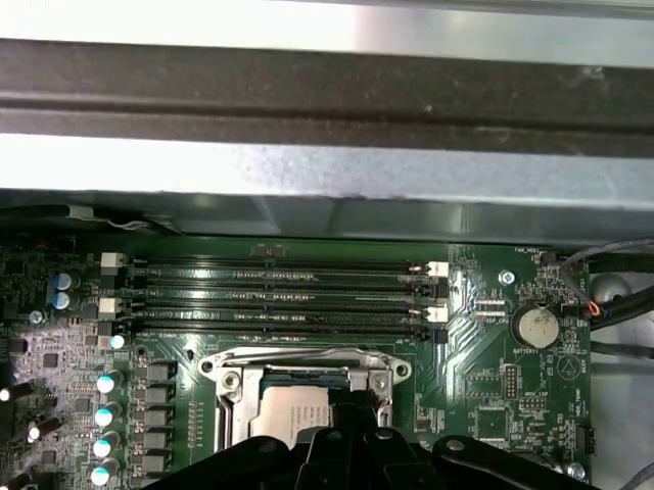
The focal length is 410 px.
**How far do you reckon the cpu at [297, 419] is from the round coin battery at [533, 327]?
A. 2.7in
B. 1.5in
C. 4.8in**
C. 4.8in

